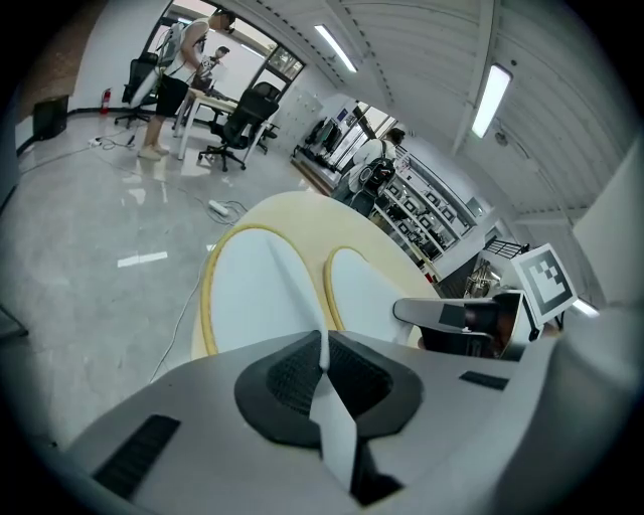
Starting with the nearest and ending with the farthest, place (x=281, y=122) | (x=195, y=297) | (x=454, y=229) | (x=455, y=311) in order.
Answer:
(x=455, y=311)
(x=195, y=297)
(x=454, y=229)
(x=281, y=122)

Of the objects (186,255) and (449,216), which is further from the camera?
(449,216)

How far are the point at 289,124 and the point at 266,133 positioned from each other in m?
1.050

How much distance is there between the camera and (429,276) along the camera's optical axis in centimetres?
268.2

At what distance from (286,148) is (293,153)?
0.417 m

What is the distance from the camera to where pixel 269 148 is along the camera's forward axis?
3.530 metres

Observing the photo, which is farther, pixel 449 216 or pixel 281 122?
pixel 281 122

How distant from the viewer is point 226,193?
1.398 meters

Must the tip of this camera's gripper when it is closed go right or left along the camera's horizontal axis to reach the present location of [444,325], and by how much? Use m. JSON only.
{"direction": "right", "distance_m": 0.111}

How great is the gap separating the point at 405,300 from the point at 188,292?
1.010 m

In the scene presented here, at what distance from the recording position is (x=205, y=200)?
115.2 centimetres

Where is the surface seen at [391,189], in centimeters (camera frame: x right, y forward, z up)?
(147.0, 299.0, 147.5)

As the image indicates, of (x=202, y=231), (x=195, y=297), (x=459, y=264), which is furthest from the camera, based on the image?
(x=459, y=264)

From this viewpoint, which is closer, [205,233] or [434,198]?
[205,233]

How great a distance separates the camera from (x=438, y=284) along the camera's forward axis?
4469 millimetres

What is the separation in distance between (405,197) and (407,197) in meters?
0.072

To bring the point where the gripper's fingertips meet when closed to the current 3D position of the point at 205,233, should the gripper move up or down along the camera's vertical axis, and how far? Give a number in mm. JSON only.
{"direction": "up", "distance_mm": 231}

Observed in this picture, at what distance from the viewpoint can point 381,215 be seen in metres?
3.112

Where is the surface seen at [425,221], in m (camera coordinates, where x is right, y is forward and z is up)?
(2.037, 2.712, 0.722)

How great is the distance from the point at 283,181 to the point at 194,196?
1814mm

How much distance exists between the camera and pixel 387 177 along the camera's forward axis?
4.588 feet

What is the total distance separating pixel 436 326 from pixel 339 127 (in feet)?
21.392

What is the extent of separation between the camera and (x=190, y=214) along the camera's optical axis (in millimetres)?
970

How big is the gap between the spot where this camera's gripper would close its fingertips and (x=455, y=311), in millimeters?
123

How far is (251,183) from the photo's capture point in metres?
1.838

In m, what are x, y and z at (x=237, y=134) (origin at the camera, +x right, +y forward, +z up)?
(-1.004, 1.353, 1.443)

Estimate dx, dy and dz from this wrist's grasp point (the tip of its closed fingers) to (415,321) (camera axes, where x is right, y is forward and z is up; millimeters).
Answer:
(93, 38, -18)
